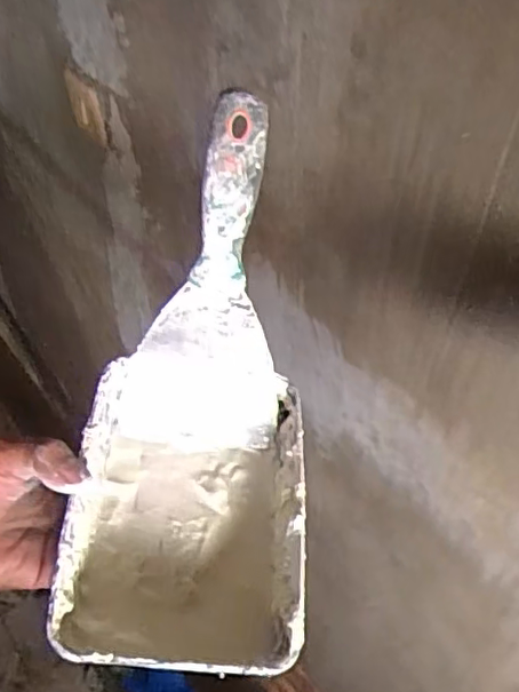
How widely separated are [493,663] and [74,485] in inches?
21.93

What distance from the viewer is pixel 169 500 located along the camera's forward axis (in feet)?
1.274

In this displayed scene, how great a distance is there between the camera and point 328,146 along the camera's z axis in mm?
570

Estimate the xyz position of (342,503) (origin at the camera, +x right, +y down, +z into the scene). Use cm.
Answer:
(10.3, 19.7, 83.3)

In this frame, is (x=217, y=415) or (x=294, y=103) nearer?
(x=217, y=415)

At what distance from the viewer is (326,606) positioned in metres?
0.992

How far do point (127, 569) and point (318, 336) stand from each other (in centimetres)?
39.1

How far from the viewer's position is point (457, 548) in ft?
2.165

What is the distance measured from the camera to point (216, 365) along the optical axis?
0.404m

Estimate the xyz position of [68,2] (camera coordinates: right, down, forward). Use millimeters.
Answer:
(-220, -393, 777)

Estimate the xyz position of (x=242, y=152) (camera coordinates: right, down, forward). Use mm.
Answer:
(-9, -102, 356)

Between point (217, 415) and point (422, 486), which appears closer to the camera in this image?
point (217, 415)

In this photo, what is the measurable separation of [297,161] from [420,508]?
1.191ft

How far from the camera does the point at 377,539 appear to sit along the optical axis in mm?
793

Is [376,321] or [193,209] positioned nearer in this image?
[376,321]

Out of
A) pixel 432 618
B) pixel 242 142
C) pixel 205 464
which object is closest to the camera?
pixel 242 142

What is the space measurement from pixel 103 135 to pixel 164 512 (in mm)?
626

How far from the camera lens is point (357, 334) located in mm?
646

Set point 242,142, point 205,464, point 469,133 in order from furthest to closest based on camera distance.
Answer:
point 469,133, point 205,464, point 242,142

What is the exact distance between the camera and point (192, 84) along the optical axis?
70.0cm

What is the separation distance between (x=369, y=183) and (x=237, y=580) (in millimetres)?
336

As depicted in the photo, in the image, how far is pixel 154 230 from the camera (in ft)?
2.963

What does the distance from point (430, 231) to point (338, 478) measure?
38.0 cm
